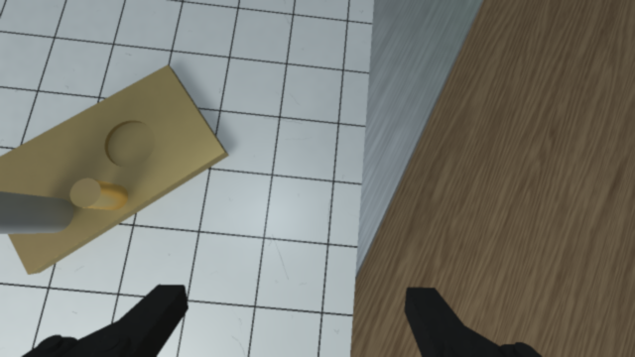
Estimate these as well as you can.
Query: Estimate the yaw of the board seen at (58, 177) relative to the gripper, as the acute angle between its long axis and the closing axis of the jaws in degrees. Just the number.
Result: 35
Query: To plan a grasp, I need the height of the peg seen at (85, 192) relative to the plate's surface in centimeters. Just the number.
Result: 2.4
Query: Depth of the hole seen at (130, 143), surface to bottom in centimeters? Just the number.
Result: 0.3
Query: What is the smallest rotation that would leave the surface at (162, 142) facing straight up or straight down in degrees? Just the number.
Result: 0
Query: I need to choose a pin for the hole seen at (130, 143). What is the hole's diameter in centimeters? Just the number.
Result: 3.3
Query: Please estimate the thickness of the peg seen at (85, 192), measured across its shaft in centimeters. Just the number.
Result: 1.7
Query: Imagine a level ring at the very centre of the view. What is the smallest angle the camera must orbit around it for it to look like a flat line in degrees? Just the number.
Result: 79
